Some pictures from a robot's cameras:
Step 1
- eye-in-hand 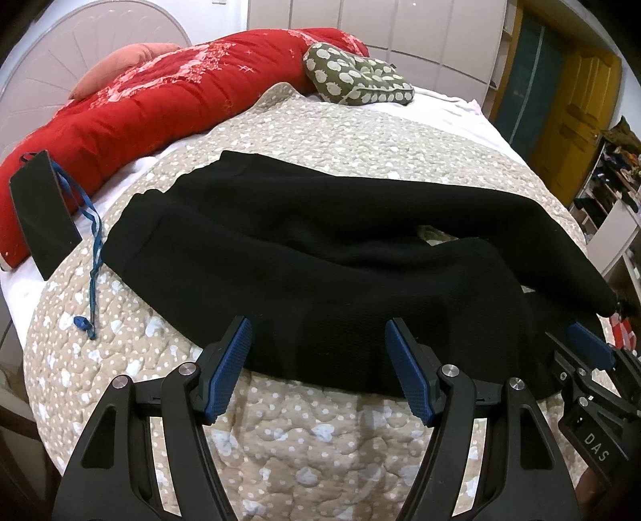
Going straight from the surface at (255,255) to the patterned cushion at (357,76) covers 601 millimetres.
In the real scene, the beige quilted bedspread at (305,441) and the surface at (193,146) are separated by 399 millimetres, point to point.
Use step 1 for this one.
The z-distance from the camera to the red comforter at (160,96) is 275 millimetres.
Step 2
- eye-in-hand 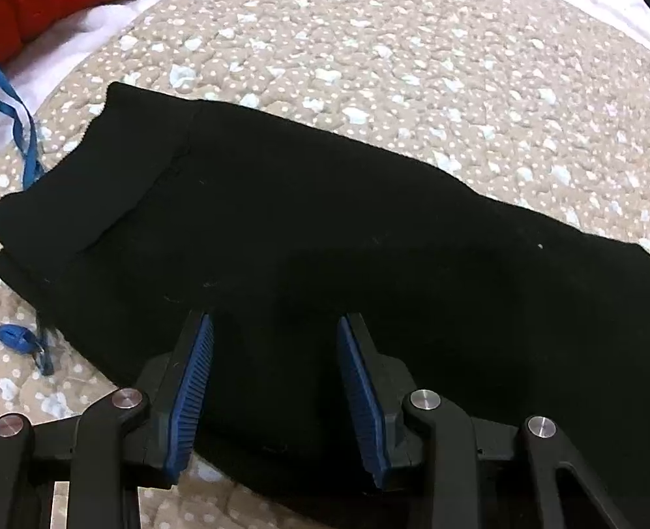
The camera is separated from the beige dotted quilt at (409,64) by 264 millimetres.
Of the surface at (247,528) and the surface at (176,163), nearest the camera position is the surface at (247,528).
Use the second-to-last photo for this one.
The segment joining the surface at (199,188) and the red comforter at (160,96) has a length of 241 millimetres.
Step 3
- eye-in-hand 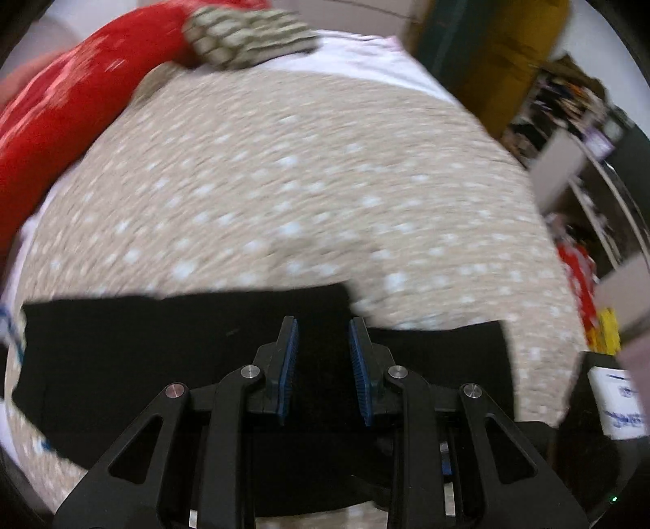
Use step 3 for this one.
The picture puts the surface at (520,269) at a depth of 242 millimetres.
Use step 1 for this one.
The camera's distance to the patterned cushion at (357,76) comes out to 500 millimetres.
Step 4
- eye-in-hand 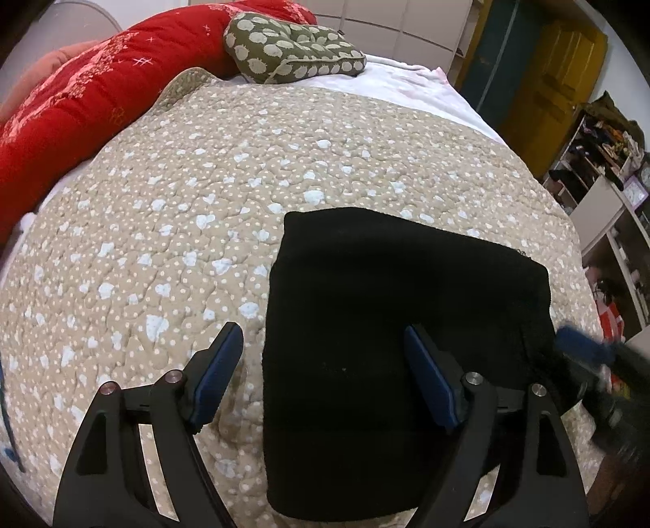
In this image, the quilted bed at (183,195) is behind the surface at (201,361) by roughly 112 millimetres.
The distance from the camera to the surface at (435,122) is 386 millimetres.
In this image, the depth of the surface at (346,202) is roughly 212 millimetres.
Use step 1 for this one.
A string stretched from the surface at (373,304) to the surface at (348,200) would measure 87 millimetres.
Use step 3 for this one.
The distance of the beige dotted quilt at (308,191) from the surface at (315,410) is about 192 millimetres.
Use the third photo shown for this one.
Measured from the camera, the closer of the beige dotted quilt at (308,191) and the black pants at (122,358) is the black pants.
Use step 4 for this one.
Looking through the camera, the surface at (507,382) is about 119 millimetres away.
